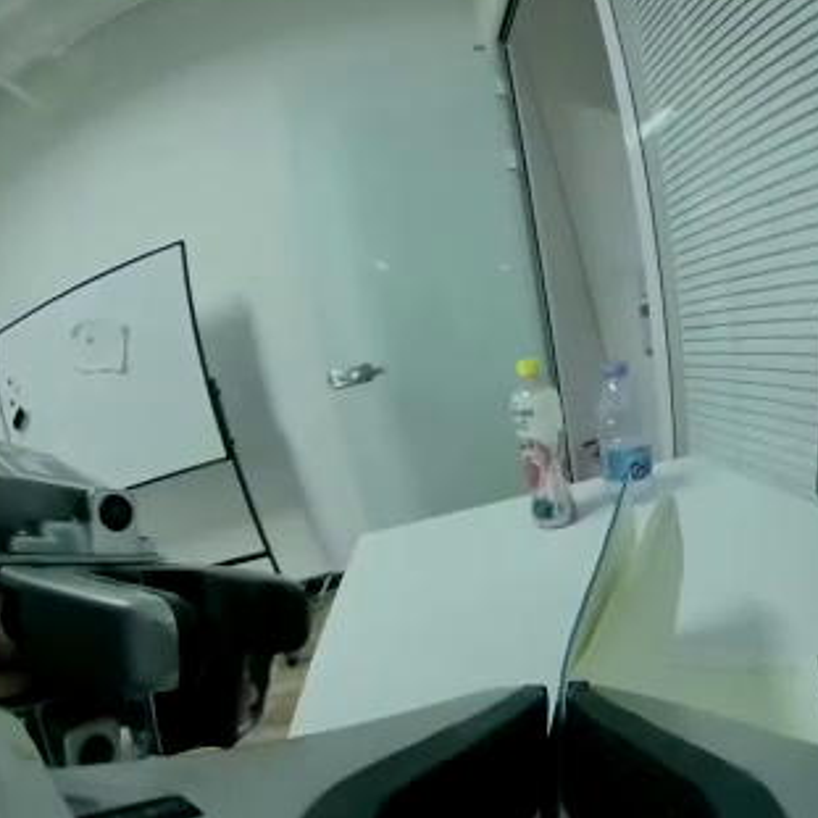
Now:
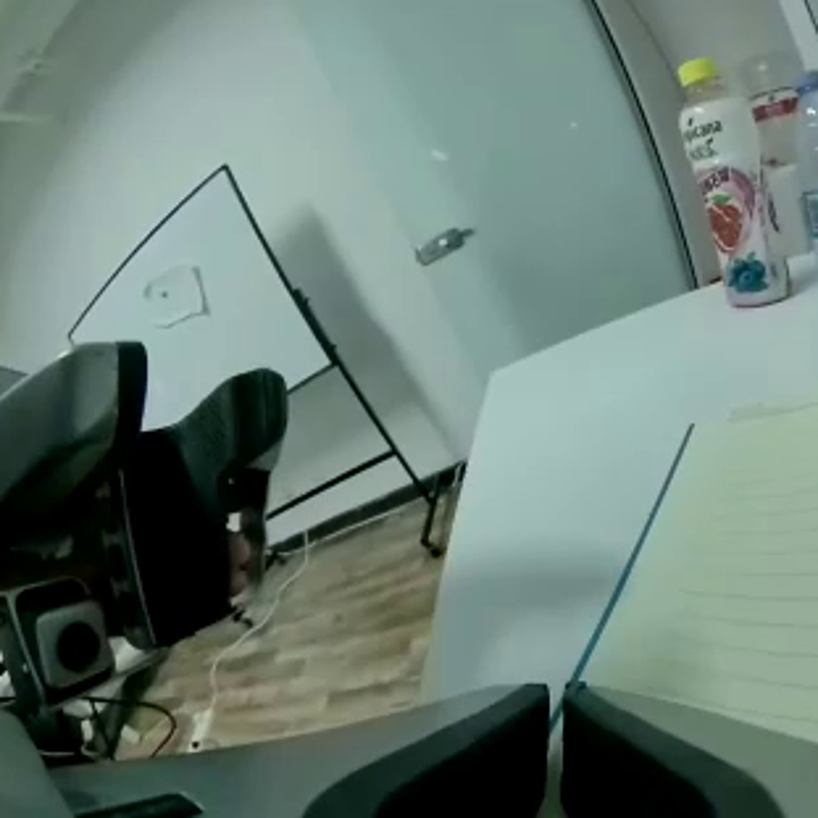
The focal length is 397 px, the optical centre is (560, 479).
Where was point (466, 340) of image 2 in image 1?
[358, 464]
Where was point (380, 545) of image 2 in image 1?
hidden
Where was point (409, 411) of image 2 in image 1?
[290, 517]
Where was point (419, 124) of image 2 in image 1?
[360, 264]
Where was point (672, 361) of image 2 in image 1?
[474, 569]
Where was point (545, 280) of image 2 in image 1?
[438, 425]
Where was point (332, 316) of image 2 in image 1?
[238, 413]
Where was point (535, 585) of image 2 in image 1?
[352, 709]
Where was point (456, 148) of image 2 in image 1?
[385, 294]
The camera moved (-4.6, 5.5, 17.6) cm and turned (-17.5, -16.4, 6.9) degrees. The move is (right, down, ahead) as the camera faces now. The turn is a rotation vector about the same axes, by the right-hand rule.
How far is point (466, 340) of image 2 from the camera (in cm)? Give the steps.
In image 1: (358, 464)
Lens distortion: too large to triangulate
Depth by eye ≈ 143.9 cm
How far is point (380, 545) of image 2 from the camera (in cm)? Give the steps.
In image 1: hidden, so can't triangulate
Depth by eye ≈ 180.4 cm
